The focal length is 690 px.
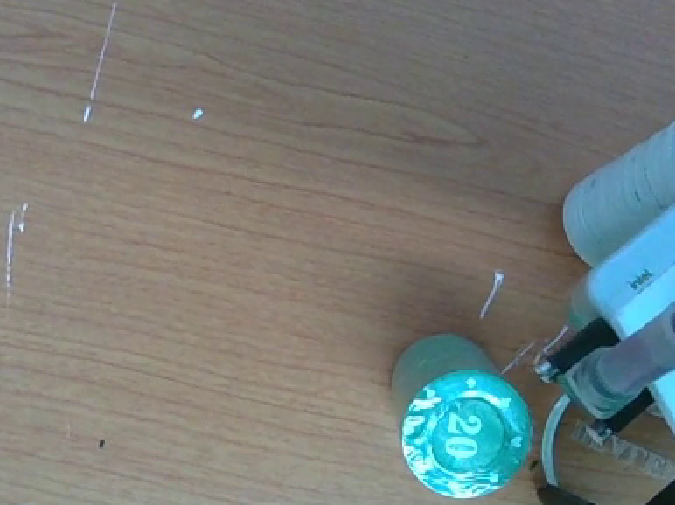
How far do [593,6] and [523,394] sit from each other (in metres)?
0.16

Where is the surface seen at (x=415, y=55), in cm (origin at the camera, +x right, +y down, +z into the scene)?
(3.0, -7.5, 26.7)

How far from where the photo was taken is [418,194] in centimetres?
26.0

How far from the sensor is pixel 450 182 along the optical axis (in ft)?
0.86

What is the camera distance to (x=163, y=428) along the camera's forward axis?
0.24 metres

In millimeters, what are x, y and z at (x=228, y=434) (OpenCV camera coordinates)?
(-39, 65, 242)

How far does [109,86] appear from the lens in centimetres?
25.7

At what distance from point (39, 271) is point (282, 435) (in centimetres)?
10.4

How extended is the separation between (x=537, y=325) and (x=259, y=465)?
11.6 centimetres

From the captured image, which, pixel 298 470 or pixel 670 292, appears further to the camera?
pixel 298 470

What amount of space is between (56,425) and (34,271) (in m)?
0.06

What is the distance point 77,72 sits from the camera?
25.6cm

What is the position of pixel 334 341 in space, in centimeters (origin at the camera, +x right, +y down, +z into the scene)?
(-0.1, 3.3, 25.0)

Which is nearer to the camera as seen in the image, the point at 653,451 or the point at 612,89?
the point at 653,451

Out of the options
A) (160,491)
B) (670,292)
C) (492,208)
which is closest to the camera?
(670,292)

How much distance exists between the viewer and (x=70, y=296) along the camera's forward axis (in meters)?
0.24

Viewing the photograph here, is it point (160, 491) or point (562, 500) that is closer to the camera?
point (562, 500)

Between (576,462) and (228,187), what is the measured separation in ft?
0.54

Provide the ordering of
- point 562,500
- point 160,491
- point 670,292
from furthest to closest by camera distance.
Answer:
point 160,491, point 562,500, point 670,292

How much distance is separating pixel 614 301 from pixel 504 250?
11.3 cm

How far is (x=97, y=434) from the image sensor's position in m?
0.24

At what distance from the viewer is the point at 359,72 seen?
265 mm

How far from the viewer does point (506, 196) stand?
26.2cm
